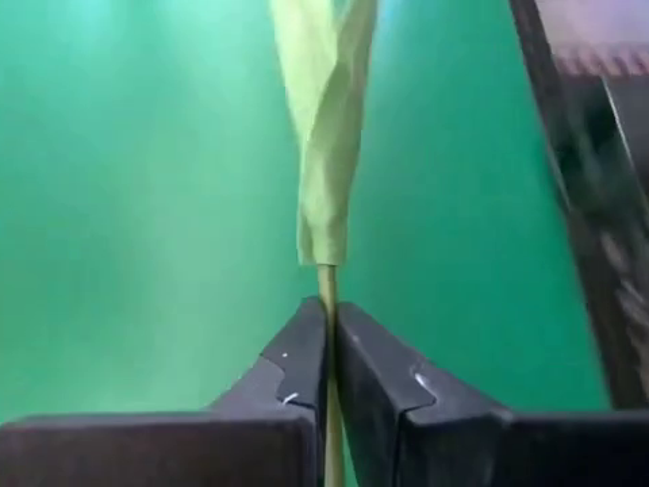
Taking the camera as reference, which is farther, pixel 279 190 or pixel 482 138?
pixel 482 138

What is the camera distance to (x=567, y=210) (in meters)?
0.230

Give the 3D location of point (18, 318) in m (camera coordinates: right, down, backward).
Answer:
(-0.136, 0.033, -0.182)

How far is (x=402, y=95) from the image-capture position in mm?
250

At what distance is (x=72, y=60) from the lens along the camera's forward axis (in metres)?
0.238

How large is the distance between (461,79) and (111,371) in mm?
238

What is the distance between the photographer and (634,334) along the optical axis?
0.686ft

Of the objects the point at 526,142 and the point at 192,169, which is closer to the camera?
the point at 192,169

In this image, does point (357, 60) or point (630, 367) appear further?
point (630, 367)

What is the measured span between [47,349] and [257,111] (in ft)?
0.507

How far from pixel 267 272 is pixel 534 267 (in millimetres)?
128

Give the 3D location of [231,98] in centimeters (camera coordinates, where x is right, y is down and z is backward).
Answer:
(-5.1, -8.0, -23.8)

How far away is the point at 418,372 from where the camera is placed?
70 mm

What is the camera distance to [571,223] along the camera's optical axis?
0.227 m

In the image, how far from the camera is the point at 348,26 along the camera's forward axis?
0.336 ft

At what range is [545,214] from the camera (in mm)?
229

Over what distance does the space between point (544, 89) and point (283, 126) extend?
0.147 m

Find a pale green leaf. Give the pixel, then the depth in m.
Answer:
(326, 122), 0.103 m
